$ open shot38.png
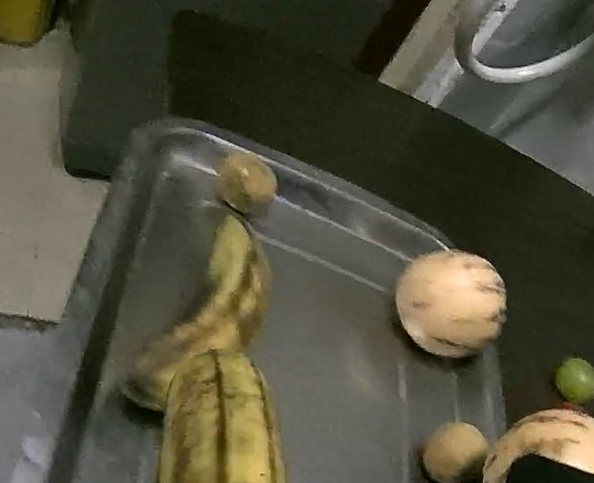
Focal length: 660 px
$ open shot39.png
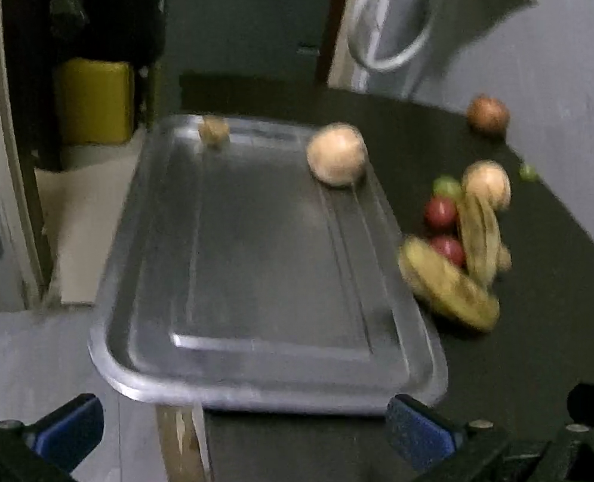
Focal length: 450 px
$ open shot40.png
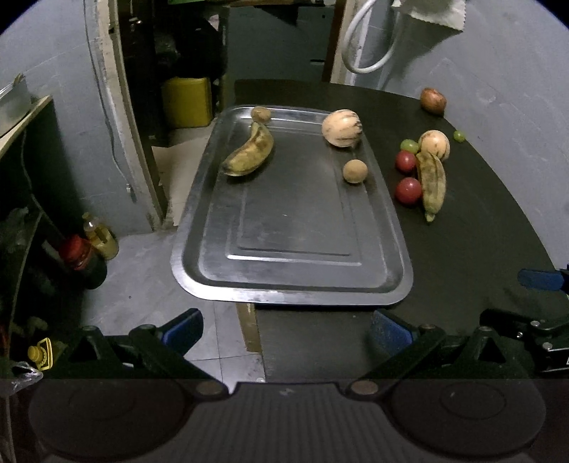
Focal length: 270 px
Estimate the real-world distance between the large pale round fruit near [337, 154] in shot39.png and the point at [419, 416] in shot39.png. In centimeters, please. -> 27 cm
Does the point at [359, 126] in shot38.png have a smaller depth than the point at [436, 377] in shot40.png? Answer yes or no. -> no
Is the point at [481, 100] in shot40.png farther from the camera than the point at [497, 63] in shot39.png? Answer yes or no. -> no
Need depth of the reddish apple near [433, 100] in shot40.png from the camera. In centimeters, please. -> 46 cm
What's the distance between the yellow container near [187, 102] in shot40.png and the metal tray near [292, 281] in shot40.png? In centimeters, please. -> 164 cm
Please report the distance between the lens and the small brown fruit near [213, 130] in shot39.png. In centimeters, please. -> 39 cm
